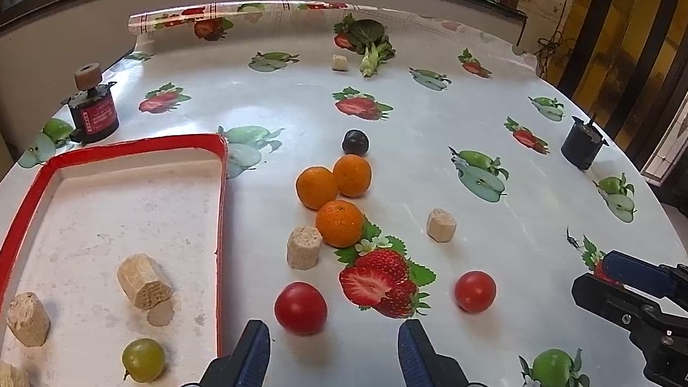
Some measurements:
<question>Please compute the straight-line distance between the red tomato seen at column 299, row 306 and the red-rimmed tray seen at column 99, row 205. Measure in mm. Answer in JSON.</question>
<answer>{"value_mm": 215}</answer>
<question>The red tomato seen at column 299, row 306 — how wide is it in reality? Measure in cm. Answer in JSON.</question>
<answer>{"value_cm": 3}</answer>
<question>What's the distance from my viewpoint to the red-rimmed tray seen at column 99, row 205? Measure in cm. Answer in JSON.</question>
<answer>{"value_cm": 25}</answer>
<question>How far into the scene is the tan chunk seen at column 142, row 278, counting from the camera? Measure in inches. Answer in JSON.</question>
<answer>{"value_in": 7}</answer>
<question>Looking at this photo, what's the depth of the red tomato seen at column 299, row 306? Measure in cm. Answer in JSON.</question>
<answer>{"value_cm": 20}</answer>
